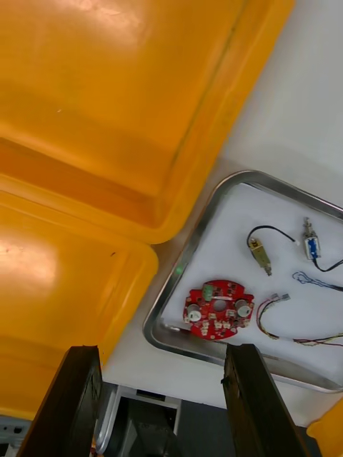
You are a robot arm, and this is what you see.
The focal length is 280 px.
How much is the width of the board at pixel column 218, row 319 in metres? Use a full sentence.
The board at pixel column 218, row 319 has a width of 0.086 meters.

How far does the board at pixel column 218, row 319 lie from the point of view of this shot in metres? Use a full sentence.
The range from the camera to the board at pixel column 218, row 319 is 0.372 meters.

